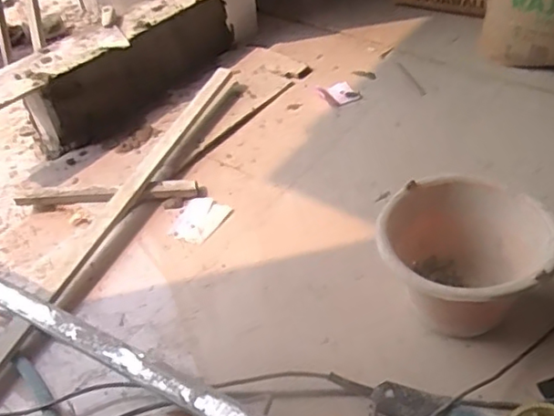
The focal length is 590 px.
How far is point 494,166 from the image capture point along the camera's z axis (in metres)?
1.186

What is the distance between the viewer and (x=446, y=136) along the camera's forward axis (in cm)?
125.6

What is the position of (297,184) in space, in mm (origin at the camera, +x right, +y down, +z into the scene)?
(41, -47, 1189)

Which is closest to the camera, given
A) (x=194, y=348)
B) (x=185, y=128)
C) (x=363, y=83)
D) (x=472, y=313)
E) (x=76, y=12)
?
(x=472, y=313)

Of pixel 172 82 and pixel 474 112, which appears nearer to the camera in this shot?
pixel 474 112

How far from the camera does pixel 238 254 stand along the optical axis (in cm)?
106.8

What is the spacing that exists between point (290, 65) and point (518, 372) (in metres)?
0.938

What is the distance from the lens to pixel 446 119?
1.292 m

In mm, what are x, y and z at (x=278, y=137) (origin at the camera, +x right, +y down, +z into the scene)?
(3, -156, 1307)

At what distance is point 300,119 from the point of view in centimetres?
135.2

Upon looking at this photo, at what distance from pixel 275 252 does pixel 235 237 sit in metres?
0.083

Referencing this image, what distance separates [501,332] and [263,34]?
1.057m

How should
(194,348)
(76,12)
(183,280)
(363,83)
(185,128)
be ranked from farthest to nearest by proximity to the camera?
(76,12)
(363,83)
(185,128)
(183,280)
(194,348)

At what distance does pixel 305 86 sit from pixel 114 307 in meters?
0.720

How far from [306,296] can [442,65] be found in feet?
2.493

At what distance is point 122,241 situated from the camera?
3.705 ft

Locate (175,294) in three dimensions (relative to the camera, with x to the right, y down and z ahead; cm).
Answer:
(-17.1, 14.6, 101.4)

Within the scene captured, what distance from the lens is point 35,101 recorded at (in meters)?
1.258

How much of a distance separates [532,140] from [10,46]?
1459mm

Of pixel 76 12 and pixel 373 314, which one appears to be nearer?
pixel 373 314

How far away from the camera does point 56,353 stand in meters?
0.951

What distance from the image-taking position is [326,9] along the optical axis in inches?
67.54

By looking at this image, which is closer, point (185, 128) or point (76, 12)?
point (185, 128)
